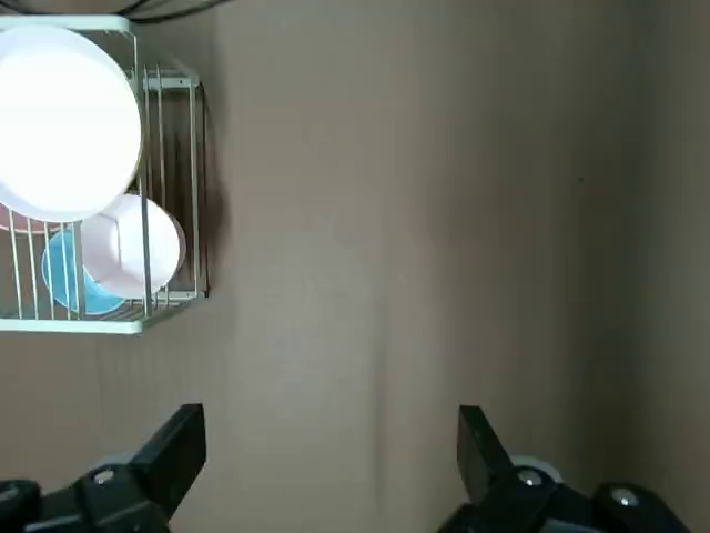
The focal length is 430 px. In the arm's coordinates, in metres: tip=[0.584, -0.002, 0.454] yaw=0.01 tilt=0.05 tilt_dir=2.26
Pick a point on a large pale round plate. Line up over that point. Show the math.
Large pale round plate: pixel (70, 111)
Where the gripper would land: (367, 281)
Offset right in the image ≈ -0.292 m
Offset up in the image ≈ 0.191 m
Image right, in the arm's axes = (cos(yaw), sin(yaw)) = (cos(0.01), sin(0.01)) = (1.000, 0.010)
Image up, in the arm's axes = (-sin(yaw), cos(yaw)) = (-0.010, 1.000)
Move = offset right × image right + offset up × image up = -0.292 × (1.000, 0.010) + 0.191 × (-0.010, 1.000) = (-0.294, 0.188) m
Target = tip + move = (0.584, -0.002) + (-0.294, 0.188) = (0.290, 0.186) m
Distance to move = √((-0.294)² + 0.188²) = 0.349 m
Lined up before the move (within 0.02 m)? 0.349 ≥ 0.02, so no
